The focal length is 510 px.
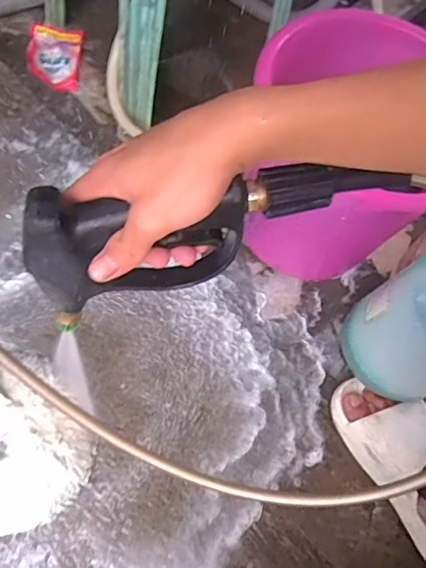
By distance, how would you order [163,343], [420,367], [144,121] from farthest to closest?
1. [144,121]
2. [163,343]
3. [420,367]

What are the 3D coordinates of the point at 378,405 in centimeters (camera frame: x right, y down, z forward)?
(22.3, 16.5, 70.1)

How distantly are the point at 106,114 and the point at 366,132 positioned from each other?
2.325 feet

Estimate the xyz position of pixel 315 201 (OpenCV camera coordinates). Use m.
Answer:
(0.064, -0.052, 0.323)

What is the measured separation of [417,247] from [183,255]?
1.638 ft

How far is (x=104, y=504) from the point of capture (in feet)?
2.14

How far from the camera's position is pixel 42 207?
0.29 m

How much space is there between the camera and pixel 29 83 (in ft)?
2.90

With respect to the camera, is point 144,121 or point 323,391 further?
point 144,121

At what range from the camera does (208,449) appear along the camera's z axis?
2.269 feet

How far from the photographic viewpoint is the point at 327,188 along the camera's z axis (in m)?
0.32

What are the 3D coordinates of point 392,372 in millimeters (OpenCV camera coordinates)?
(214, 106, 623)

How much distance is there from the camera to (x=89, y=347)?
72.3cm

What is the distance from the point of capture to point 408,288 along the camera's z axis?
57.7 centimetres

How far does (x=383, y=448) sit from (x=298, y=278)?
27.2 centimetres

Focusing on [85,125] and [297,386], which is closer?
[297,386]

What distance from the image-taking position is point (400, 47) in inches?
26.34

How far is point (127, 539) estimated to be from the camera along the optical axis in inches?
25.30

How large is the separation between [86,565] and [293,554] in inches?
10.32

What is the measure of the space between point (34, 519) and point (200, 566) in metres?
0.22

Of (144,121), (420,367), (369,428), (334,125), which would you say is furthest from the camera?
(144,121)

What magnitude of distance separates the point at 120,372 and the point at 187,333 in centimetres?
11.2
